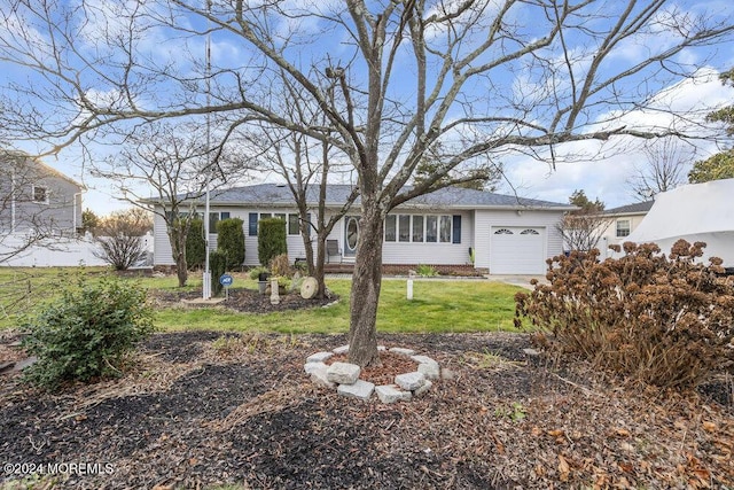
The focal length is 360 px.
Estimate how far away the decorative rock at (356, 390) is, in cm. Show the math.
Opposite edges: (338, 385), (373, 393)
Real span ≈ 29.0 cm
Apparent span = √((373 - 338)² + (393 - 385)²) = 36 px
Distance from the camera = focal length × real span / apparent span = 360 × 29.0 / 36 = 290.0 cm
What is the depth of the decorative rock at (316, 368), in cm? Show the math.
Opposite edges: (303, 366), (328, 370)
Real span ≈ 23.3 cm
Apparent span = √((328 - 303)² + (370 - 366)²) = 25 px
Distance from the camera = focal length × real span / apparent span = 360 × 23.3 / 25 = 335.5 cm
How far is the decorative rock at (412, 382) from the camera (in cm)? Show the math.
Opposite edges: (395, 384), (425, 377)
Real span ≈ 25.7 cm
Apparent span = √((425 - 395)² + (384 - 377)²) = 31 px
Distance from the camera = focal length × real span / apparent span = 360 × 25.7 / 31 = 298.5 cm
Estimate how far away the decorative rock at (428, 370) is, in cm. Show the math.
Opposite edges: (417, 369), (440, 372)
Real span ≈ 21.1 cm
Apparent span = √((440 - 417)² + (372 - 369)²) = 23 px
Distance from the camera = focal length × real span / apparent span = 360 × 21.1 / 23 = 330.3 cm
